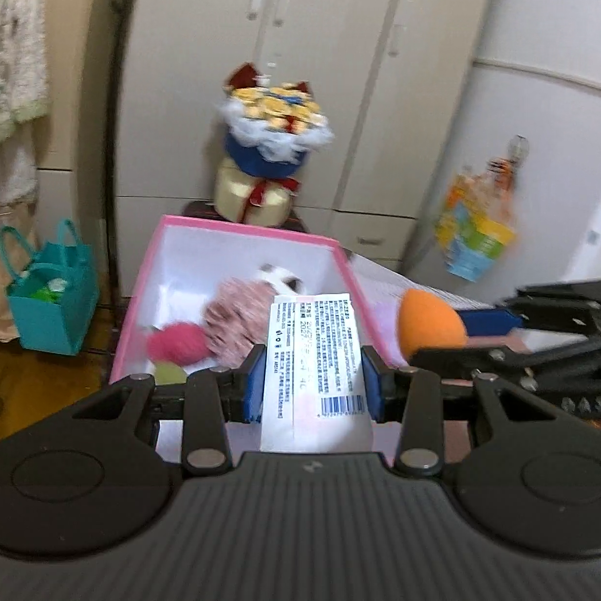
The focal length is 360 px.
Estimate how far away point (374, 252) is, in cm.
133.9
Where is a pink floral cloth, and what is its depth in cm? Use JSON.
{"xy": [234, 324], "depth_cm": 33.3}
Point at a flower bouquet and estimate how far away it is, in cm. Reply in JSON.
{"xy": [270, 162], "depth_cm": 76.0}
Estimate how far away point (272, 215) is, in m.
0.884
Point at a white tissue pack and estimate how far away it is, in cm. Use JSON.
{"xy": [314, 358], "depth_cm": 13.9}
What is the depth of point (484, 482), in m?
0.051
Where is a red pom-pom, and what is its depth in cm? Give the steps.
Location: (175, 346)
Endpoints: (171, 323), (183, 367)
Apparent size = √((183 − 171)² + (367 − 323)²) = 46 px
Physical size ≈ 4.2 cm
Depth = focal length × physical size ÷ apparent size = 360 × 4.2 ÷ 46 = 32.9 cm
